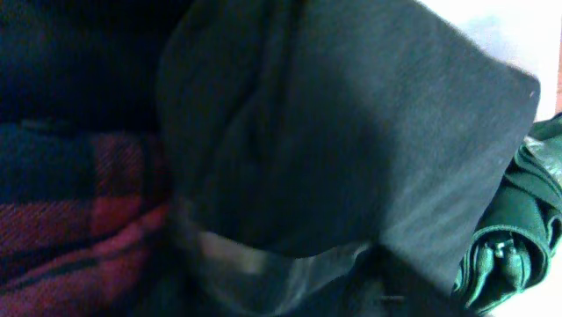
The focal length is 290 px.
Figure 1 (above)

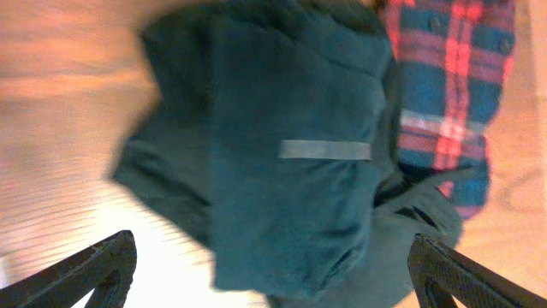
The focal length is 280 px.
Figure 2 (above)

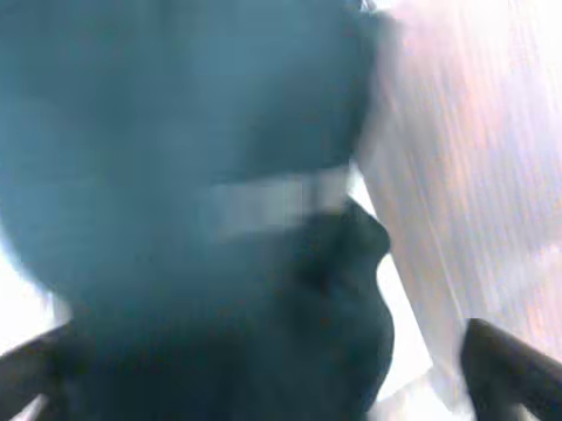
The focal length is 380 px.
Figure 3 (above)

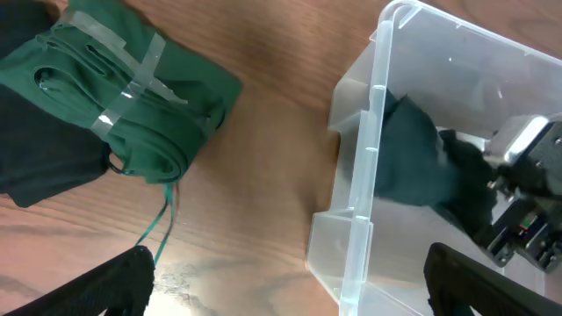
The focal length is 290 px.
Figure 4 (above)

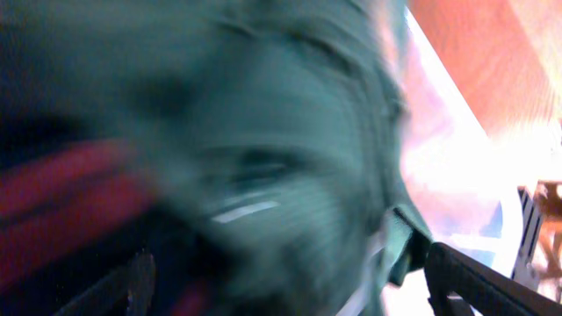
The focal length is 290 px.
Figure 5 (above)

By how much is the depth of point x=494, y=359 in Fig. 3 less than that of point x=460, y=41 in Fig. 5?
36.5cm
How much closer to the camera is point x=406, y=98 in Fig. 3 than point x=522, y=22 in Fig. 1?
3.3cm
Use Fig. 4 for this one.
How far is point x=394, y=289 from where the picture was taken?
34.5cm
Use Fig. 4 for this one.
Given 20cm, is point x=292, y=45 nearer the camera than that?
No
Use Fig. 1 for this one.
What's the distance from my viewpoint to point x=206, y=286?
8.4cm
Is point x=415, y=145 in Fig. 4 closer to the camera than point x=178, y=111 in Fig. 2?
No
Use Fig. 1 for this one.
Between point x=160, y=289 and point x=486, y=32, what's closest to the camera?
Point x=160, y=289
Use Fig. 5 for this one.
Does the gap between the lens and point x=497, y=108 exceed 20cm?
Yes
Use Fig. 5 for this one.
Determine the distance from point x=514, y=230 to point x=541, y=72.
43.8cm
